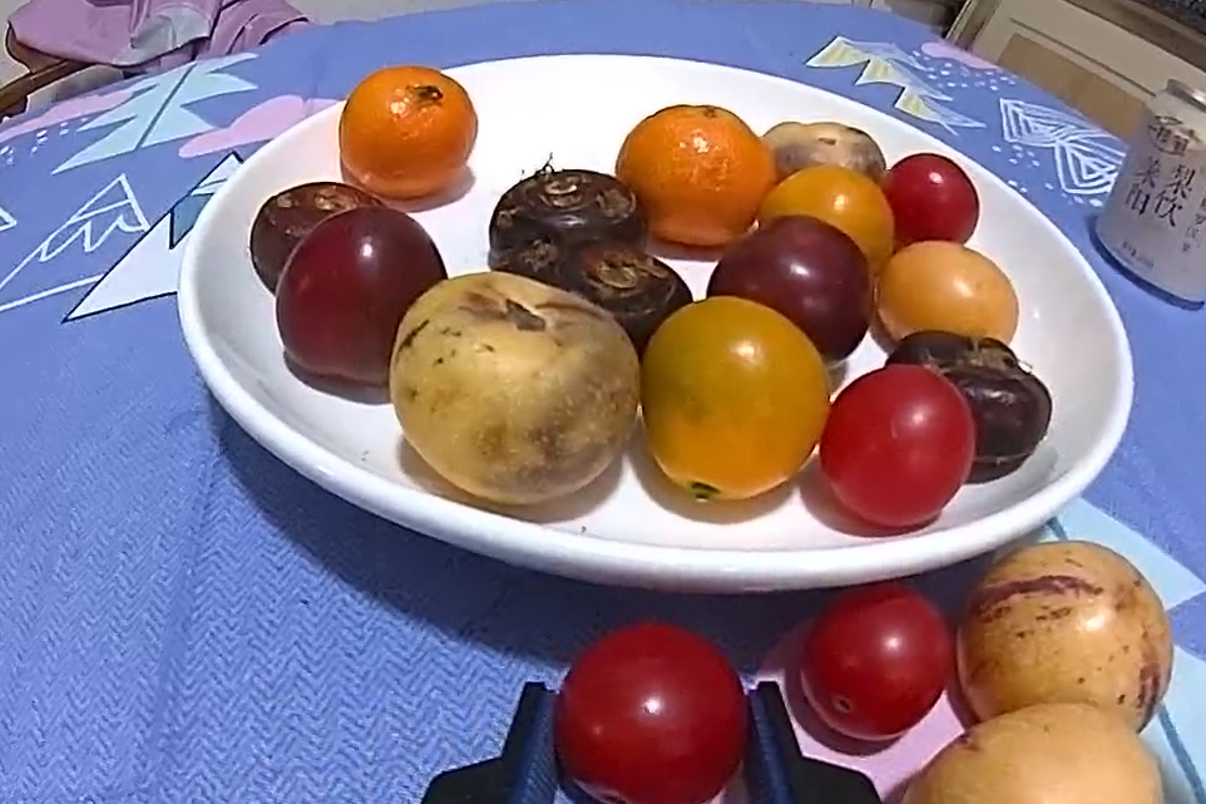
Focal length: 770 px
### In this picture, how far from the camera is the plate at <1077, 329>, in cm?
roughly 18.9 cm

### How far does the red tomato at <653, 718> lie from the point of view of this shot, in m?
roughly 0.107 m

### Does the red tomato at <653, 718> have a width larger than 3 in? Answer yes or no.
no

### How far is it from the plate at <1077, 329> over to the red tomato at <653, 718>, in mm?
roughly 167 mm

